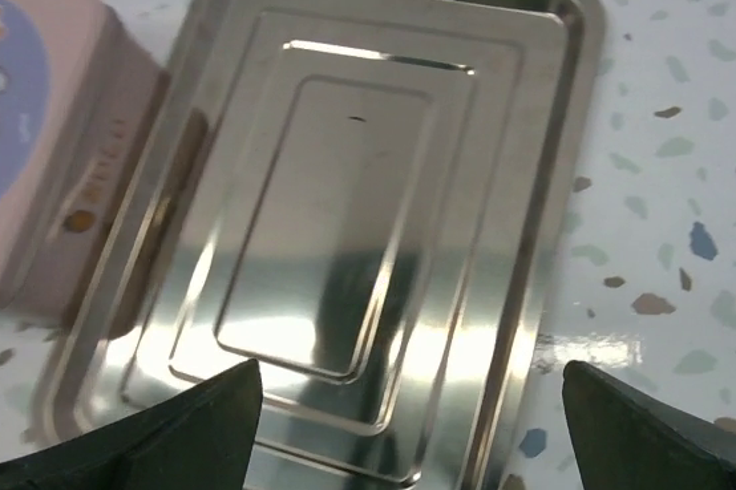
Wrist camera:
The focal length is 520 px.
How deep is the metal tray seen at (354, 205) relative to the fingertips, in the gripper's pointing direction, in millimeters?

It's 158 mm.

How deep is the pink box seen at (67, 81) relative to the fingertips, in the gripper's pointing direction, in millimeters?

It's 183 mm.

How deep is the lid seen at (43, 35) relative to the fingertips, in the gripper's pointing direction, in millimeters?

It's 212 mm.

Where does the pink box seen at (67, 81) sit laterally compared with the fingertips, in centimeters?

18.1 cm to the left, more or less.

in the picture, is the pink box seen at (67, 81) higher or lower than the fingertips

The pink box seen at (67, 81) is higher in the picture.

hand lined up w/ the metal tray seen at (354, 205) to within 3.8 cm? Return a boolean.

False

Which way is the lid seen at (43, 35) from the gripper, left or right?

Easy: left.

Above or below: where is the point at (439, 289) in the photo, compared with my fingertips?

In the photo, the point at (439, 289) is above the fingertips.

